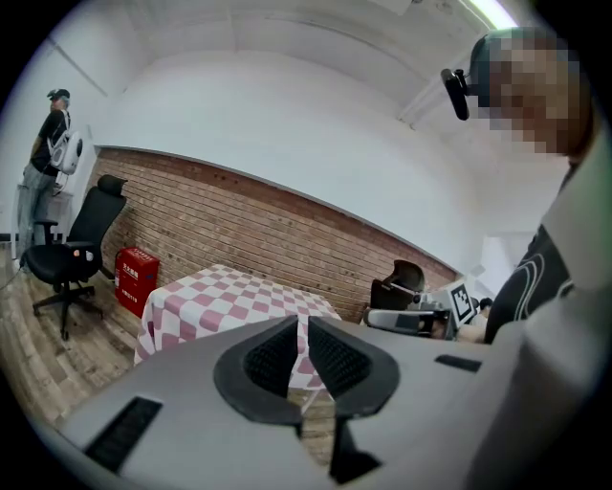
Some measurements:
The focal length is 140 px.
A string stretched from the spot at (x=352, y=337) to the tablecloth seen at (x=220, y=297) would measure 23.7 inches.
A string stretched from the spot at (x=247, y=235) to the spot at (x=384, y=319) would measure 43.2 inches.
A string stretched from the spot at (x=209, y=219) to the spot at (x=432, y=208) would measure 87.0 inches.
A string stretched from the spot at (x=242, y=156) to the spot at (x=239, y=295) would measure 38.4 inches.
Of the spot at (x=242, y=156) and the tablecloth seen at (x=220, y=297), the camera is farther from the spot at (x=242, y=156).
